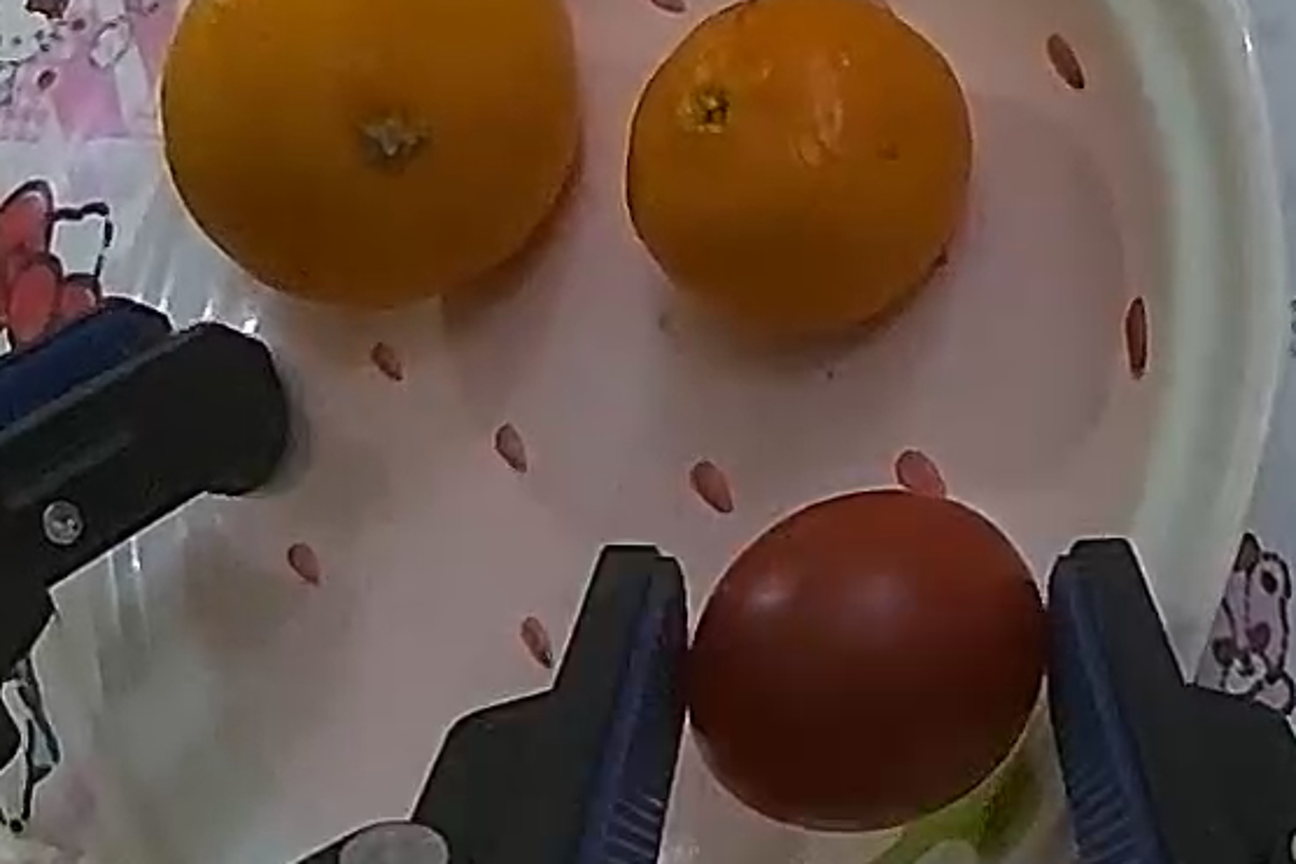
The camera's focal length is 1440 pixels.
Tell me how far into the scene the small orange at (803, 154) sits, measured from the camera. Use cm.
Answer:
Roughly 16.4 centimeters.
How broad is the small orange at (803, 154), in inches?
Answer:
Around 1.6 inches across.
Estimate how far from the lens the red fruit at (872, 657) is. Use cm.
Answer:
10.8 centimeters, roughly.
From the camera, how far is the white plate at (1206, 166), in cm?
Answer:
14.6 centimeters, roughly.
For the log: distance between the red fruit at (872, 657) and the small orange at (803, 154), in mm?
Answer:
Close to 70 millimeters.
